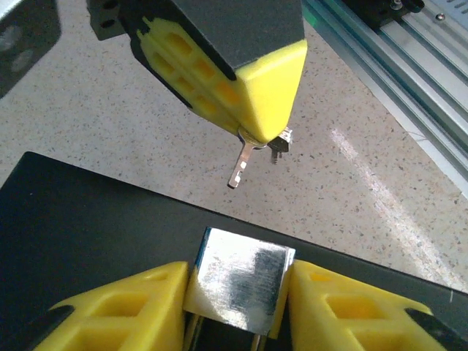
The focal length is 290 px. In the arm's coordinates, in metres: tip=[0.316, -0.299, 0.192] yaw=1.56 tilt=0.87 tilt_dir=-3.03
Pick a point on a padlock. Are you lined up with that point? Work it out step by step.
Padlock: pixel (240, 281)
Spot straight below the gripper: (237, 279)
Offset right in the picture ≈ 0.002 m
Offset up in the picture ≈ -0.001 m
Picture right, in the arm's axes = (cos(yaw), sin(yaw)) = (cos(1.56), sin(1.56)) = (0.011, 1.000)
Picture up, in the arm's axes = (-sin(yaw), cos(yaw)) = (-1.000, 0.011)
Move = offset right × picture right + offset up × picture up = 0.002 × (0.011, 1.000) + (-0.001) × (-1.000, 0.011) = (0.001, 0.002) m
Goal = tip + move = (0.316, -0.299) + (0.001, 0.002) = (0.317, -0.297) m
Distance to move = √(0.001² + 0.002²) = 0.002 m
Lined up (within 0.02 m)? 0.002 < 0.02, so yes
